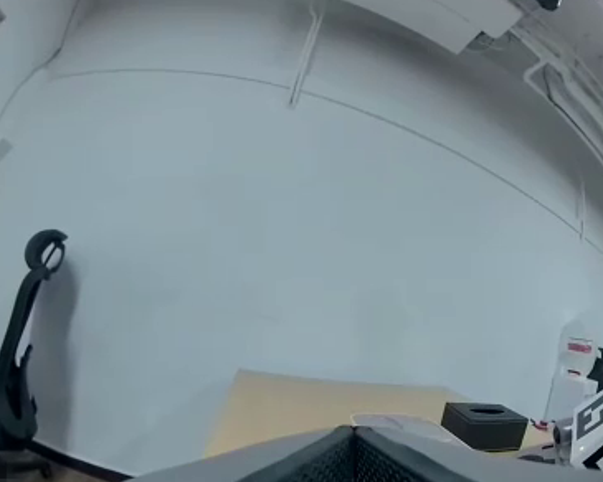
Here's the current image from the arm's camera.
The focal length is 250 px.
- From where this photo was taken, how far away is point (413,99)?
(A) 141 cm (B) 70 cm (C) 99 cm (D) 200 cm
- (A)
- How far is point (569,365) from me, looking through this camera?
(A) 105 cm (B) 67 cm
- (A)
- Point (455,172) — depth?
(A) 133 cm (B) 246 cm
- (A)
- depth from camera for point (273,362)
(A) 98 cm (B) 204 cm
- (A)
- Of point (451,288) and point (504,425), is the latter farther from the camera?
(A) Yes (B) No
- (B)
- I'd like the distance from the camera to point (286,165).
(A) 55 cm (B) 120 cm (C) 81 cm
- (B)
